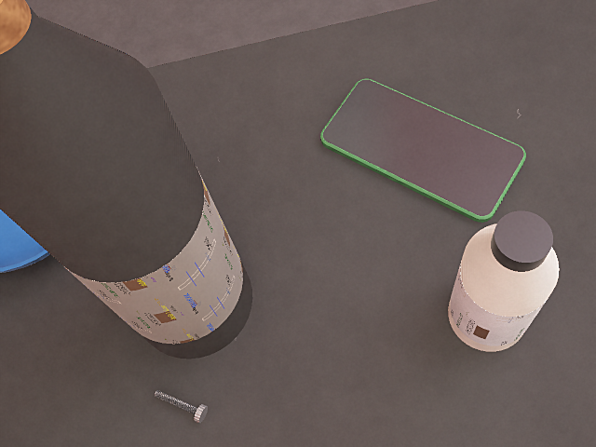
<question>Depth estimate for the phone at [424, 149], please. [centimetres]</question>
<answer>52.9 centimetres.</answer>
<question>Can you tell me which is farther away, the surface at [377, 169] or the surface at [479, 239]?</question>
<answer>The surface at [377, 169].</answer>
<question>Depth estimate for the bolt at [184, 406], please. [centimetres]</question>
<answer>46.3 centimetres.</answer>
<question>Tell me how far into the scene the bottle at [503, 281] sits, measured from the camera. [centimetres]</question>
<answer>37.3 centimetres.</answer>
<question>Distance of the surface at [303, 11] from the lens, in centimetres?</question>
<answer>168.8 centimetres.</answer>
<question>I'm trying to figure out if the surface at [196, 330] or the surface at [69, 84] is closer to the camera. Which?</question>
<answer>The surface at [69, 84].</answer>
